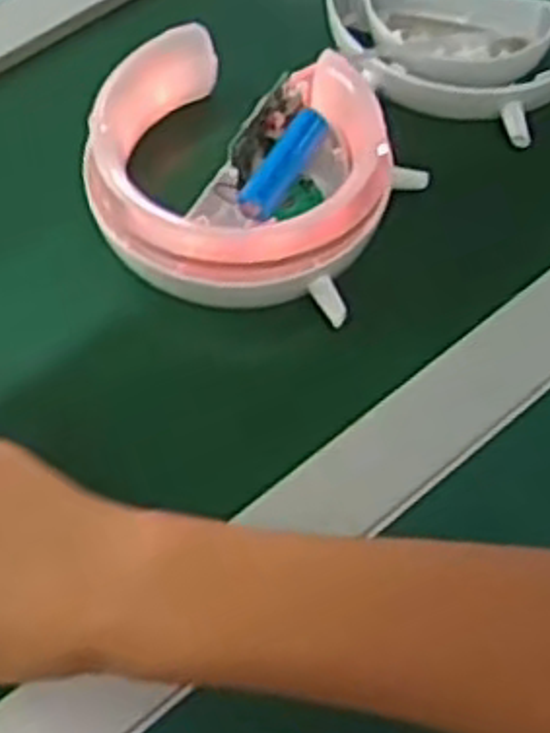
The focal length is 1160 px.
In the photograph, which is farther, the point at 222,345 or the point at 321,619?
the point at 222,345

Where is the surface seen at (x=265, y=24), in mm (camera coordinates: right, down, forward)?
(-5, -209, 695)

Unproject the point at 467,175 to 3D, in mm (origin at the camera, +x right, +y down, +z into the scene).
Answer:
(107, -107, 651)

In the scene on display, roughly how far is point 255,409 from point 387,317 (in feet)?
0.397

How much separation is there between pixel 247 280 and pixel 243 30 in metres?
0.215

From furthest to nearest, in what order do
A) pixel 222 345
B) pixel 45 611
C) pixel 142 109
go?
1. pixel 222 345
2. pixel 142 109
3. pixel 45 611

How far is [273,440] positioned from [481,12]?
280 mm

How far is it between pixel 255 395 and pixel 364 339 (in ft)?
0.306

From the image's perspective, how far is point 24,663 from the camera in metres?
0.398

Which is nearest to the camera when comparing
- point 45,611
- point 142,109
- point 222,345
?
point 45,611

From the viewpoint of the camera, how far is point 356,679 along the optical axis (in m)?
0.395

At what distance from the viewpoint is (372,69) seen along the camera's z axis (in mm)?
631

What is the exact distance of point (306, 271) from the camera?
0.560m

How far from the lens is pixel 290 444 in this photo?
2.322ft

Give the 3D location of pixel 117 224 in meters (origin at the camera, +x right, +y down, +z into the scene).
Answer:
(-0.077, -0.069, 0.563)

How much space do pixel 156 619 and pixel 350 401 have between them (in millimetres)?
289

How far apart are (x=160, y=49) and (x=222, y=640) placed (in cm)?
33.1

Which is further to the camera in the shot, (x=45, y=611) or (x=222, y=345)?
(x=222, y=345)

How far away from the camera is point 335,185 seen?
0.587 m

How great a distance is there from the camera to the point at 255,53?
0.680 m

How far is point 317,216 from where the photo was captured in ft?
1.870

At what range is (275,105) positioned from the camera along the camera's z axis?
0.600 meters

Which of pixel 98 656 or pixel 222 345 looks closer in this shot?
pixel 98 656
